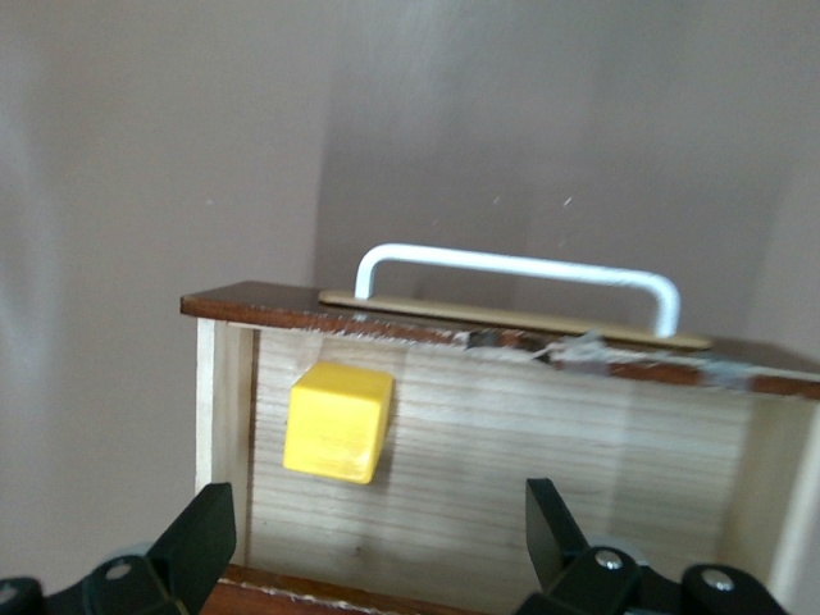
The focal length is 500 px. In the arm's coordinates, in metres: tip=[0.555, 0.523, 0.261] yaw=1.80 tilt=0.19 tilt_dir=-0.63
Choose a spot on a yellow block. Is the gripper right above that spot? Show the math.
Yellow block: at (340, 402)
Spot straight below the gripper: (425, 353)
Gap right in the picture ≈ -0.040 m
Gap up in the picture ≈ -0.012 m
Picture right, in the arm's axes = (cos(yaw), sin(yaw)) = (cos(1.80), sin(1.80)) = (-0.227, 0.974)
Picture up, in the arm's axes = (-sin(yaw), cos(yaw)) = (-0.974, -0.227)
Move = gap right × picture right + gap up × picture up = -0.040 × (-0.227, 0.974) + (-0.012) × (-0.974, -0.227) = (0.021, -0.036) m
Target = tip + move = (0.555, 0.523) + (0.021, -0.036) = (0.576, 0.487) m
Length of the move = √(0.021² + (-0.036)²) = 0.042 m
Lined up (within 0.02 m)? 0.042 ≥ 0.02, so no
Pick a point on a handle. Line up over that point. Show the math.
Handle: at (445, 256)
Spot straight below the gripper: (425, 353)
Gap right in the picture ≈ 0.013 m
Gap up in the picture ≈ 0.062 m
Picture right, in the arm's axes = (cos(yaw), sin(yaw)) = (cos(1.80), sin(1.80)) = (-0.227, 0.974)
Picture up, in the arm's axes = (-sin(yaw), cos(yaw)) = (-0.974, -0.227)
Move = gap right × picture right + gap up × picture up = 0.013 × (-0.227, 0.974) + 0.062 × (-0.974, -0.227) = (-0.063, -0.001) m
Target = tip + move = (0.555, 0.523) + (-0.063, -0.001) = (0.492, 0.522) m
Length of the move = √((-0.063)² + (-0.001)²) = 0.063 m
Already lined up (within 0.02 m)? 0.063 ≥ 0.02, so no
